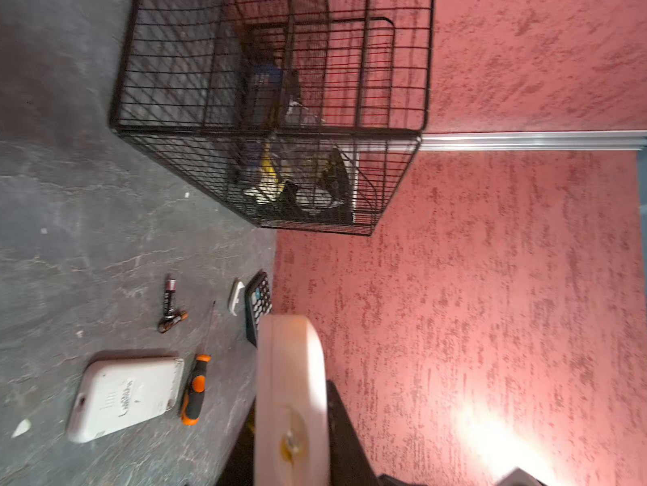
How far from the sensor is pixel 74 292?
0.623 ft

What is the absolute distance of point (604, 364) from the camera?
2.431 feet

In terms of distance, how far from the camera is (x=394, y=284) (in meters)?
0.80

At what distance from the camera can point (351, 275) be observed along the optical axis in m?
0.81

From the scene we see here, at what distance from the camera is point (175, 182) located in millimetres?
305

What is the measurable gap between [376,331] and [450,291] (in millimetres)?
225

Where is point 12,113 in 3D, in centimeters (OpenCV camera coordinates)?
(-18.8, -7.3, 14.5)

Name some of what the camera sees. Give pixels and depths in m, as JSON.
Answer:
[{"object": "orange-handled screwdriver", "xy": [193, 391], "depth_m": 0.344}]

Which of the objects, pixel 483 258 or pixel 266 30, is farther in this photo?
pixel 483 258

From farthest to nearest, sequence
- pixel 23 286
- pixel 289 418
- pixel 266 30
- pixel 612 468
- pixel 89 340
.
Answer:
pixel 612 468
pixel 266 30
pixel 89 340
pixel 23 286
pixel 289 418

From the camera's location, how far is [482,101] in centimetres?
65.4

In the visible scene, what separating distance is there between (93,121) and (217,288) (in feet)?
0.92

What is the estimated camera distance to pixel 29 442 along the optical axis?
0.16m

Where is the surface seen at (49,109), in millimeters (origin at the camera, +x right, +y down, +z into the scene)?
(-186, -84, 165)

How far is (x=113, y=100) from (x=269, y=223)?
408mm

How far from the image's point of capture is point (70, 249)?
0.18 m

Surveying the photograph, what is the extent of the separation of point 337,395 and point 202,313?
354mm
